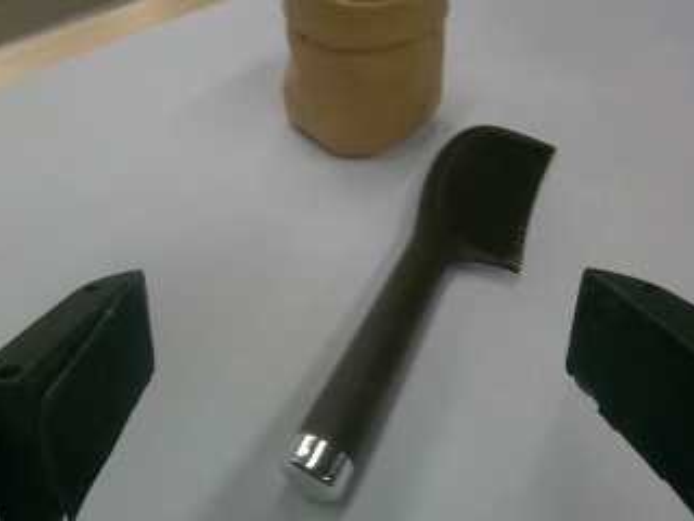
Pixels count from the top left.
The camera sees pixel (278, 59) at a depth of 311mm.
In camera coordinates, the comb near (415, 294) has a depth of 179mm.
The cup near (363, 74) sits 210mm from the camera.
The depth of pixel (491, 454) is 155mm.
Comparing pixel (354, 502) with pixel (428, 105), the object at greater depth is pixel (428, 105).
Looking through the camera, pixel (378, 383) is about 153mm away.
